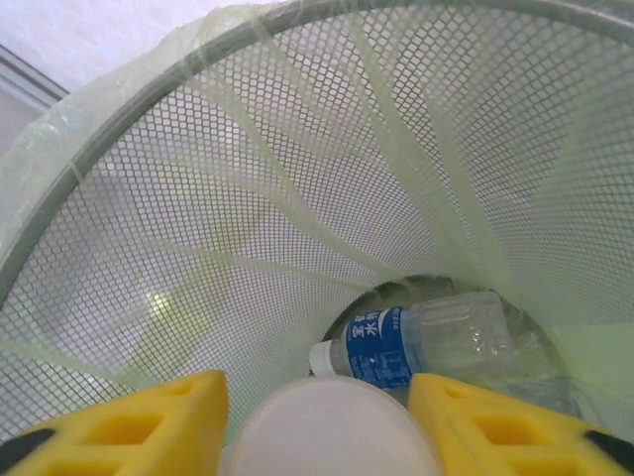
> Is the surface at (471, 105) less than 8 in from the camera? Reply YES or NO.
YES
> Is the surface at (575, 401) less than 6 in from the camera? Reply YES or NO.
NO
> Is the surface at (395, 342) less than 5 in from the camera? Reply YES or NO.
NO
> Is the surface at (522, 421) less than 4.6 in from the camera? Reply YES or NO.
YES
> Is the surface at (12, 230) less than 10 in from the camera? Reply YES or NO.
YES
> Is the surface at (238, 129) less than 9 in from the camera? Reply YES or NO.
YES
